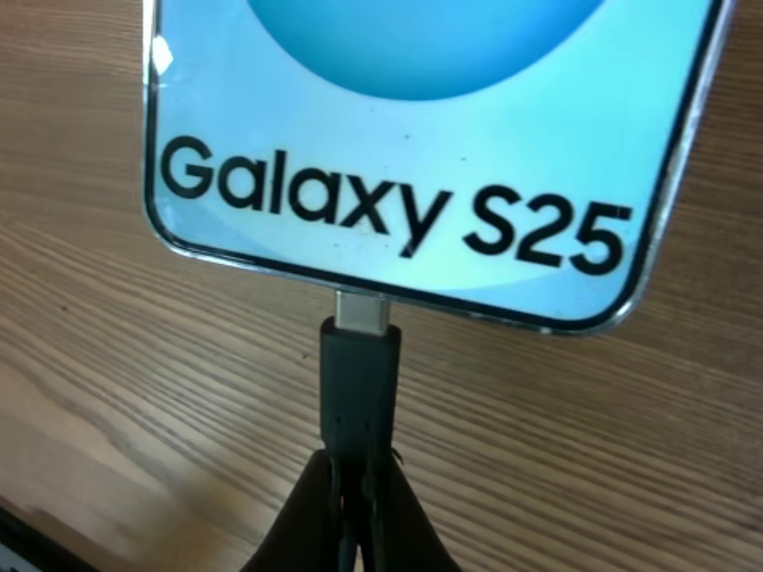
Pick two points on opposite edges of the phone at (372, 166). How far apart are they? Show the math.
True span ~ 7.1 cm
Endpoints: (145, 166), (684, 166)
Apparent span = 684 - 145 = 539 px
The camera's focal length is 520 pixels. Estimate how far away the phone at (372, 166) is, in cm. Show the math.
Depth = focal length * true span / apparent span = 520 * 7.1 / 539 = 6.8 cm
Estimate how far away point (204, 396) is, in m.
0.330
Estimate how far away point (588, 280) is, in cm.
6.4
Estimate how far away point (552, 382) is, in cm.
24.6
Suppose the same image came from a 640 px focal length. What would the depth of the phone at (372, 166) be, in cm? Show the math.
Depth = focal length * true span / apparent span = 640 * 7.1 / 539 = 8.4 cm
